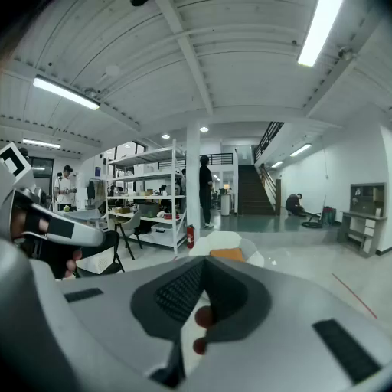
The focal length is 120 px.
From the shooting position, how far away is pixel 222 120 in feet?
7.048

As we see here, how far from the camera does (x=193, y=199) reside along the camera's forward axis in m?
2.246

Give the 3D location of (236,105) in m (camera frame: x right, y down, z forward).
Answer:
(0.777, -1.852, 1.909)

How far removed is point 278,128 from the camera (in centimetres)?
313.4

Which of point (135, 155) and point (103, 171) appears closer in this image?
point (135, 155)

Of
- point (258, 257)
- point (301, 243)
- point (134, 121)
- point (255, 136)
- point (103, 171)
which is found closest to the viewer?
point (258, 257)

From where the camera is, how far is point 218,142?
7.603 metres

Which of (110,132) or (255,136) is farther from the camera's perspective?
(255,136)

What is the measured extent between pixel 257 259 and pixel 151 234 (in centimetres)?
204.4

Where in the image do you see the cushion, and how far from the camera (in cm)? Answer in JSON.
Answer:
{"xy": [227, 254], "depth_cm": 115.9}

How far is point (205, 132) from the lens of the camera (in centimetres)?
723.8

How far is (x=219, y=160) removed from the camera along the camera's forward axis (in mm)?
7731

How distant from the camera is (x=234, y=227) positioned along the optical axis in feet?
7.988

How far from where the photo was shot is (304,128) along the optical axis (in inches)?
81.08

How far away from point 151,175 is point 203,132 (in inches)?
266.48

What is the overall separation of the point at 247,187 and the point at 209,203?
346.3cm

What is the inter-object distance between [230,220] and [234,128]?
6.426 m

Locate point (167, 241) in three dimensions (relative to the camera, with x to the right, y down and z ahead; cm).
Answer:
(-51.4, 80.0, 194.5)
